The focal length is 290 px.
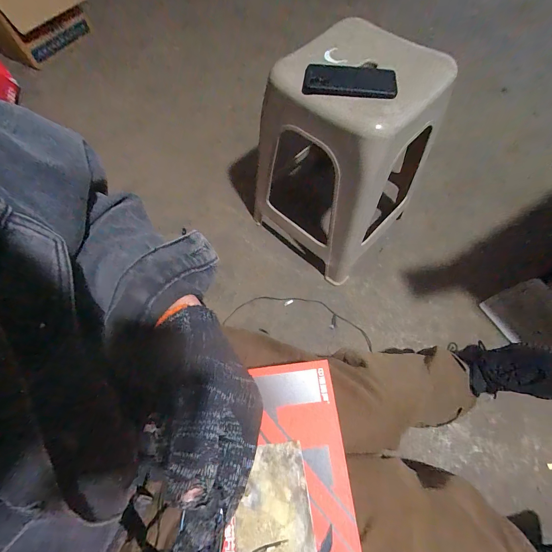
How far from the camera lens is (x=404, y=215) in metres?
0.927

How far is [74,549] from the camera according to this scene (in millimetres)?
219

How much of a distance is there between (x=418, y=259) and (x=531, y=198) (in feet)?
1.541

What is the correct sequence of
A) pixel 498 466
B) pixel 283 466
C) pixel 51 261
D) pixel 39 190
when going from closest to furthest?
pixel 51 261 → pixel 39 190 → pixel 283 466 → pixel 498 466

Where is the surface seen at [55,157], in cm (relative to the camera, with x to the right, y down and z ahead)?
(-18.0, -9.7, 23.9)

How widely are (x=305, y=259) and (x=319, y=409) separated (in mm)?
588

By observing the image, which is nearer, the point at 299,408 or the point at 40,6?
the point at 299,408

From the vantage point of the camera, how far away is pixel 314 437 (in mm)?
308

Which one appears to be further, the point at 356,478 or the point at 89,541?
the point at 356,478

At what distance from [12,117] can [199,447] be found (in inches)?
11.06

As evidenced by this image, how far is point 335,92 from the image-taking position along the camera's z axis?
0.516 m

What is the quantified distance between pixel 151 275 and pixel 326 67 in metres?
0.518

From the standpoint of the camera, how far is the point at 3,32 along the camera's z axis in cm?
103.7

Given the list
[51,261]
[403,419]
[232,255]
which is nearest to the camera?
[51,261]

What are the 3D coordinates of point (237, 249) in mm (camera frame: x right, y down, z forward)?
(-120, -82, 921)

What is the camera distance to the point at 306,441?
306 mm

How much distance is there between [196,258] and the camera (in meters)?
0.285

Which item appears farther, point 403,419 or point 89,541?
point 403,419

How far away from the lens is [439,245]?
916 mm

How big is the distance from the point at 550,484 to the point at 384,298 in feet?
1.708

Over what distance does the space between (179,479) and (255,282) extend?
72.6cm

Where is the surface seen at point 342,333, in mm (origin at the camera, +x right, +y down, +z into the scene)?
(177, 153, 783)

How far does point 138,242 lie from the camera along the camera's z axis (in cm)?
27.2
